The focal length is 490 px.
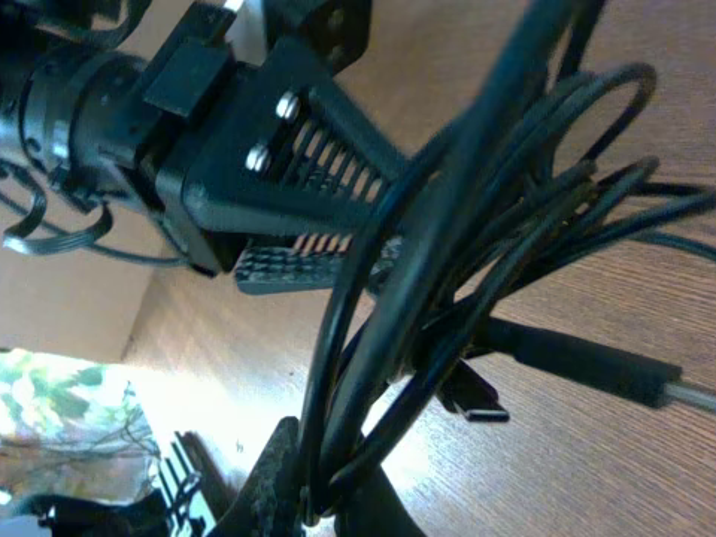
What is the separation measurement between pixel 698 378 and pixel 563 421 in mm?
64

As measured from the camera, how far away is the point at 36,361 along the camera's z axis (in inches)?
85.35

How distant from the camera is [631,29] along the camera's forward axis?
0.950ft

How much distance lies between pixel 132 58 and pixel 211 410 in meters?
0.439

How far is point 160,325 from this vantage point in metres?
0.736

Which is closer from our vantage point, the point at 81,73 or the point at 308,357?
the point at 81,73

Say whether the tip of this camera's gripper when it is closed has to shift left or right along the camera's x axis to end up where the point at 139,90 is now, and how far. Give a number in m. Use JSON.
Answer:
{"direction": "left", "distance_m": 0.061}

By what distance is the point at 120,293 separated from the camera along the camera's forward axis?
0.791m

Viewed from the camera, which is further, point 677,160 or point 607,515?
point 677,160

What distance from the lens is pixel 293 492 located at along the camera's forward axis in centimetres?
6.5

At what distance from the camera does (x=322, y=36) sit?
8.10 inches

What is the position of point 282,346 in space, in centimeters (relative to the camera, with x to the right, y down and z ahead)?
(-7.3, 7.6, 46.5)

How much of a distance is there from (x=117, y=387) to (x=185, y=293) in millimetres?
2048

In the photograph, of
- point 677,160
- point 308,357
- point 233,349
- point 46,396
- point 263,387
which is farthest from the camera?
point 46,396

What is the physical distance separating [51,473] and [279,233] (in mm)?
2492

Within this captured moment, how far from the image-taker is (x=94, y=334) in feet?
2.599

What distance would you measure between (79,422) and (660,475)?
2647mm

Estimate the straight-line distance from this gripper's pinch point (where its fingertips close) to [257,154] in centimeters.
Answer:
9.1

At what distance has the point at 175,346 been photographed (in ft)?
2.181

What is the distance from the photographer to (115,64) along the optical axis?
16.9 centimetres

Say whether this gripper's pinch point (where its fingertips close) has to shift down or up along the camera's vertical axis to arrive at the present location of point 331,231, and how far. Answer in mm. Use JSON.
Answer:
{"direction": "up", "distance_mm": 46}

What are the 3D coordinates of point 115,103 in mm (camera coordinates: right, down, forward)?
(-83, -57, 161)

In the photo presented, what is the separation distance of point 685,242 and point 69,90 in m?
0.270

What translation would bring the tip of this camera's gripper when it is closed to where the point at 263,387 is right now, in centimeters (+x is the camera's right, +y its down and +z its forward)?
(-8.7, 8.1, 37.4)

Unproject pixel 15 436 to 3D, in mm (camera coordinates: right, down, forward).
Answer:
(-1573, 772, 2114)

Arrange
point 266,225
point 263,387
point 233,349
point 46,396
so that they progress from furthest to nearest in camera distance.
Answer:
point 46,396 → point 233,349 → point 263,387 → point 266,225
